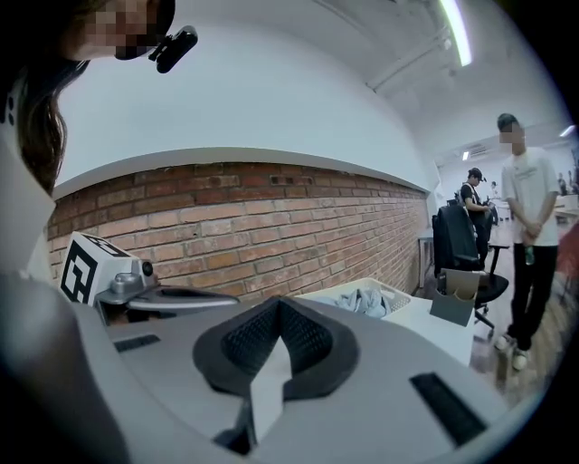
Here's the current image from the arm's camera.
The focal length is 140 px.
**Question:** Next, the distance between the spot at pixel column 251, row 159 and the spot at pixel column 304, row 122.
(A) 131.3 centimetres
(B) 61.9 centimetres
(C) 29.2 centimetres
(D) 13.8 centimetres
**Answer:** (C)

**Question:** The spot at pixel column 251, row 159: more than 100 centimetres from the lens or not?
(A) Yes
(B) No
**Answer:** (B)

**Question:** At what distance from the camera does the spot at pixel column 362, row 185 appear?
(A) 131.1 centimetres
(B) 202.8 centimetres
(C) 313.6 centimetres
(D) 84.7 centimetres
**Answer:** (D)

